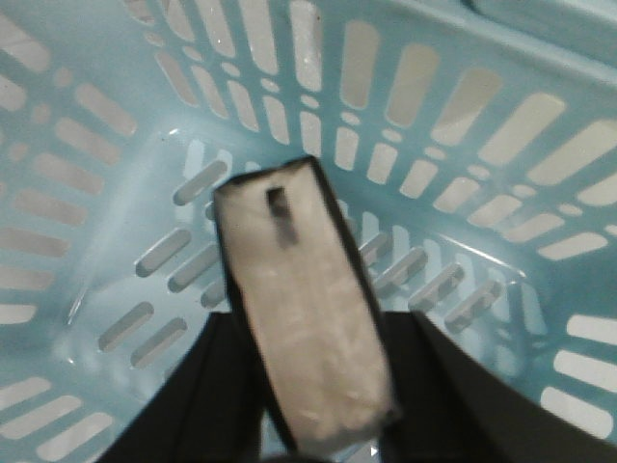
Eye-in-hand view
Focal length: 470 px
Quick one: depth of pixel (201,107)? It's roughly 27.4 cm from the lens.
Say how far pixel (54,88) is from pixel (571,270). That's roughly 25.8 cm.
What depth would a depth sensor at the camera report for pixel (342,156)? Roughly 24.9 cm from the viewpoint.
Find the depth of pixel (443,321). 26.8 cm or so.
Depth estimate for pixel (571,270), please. That's 24.0 cm.
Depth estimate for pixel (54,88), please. 20.9 cm or so.
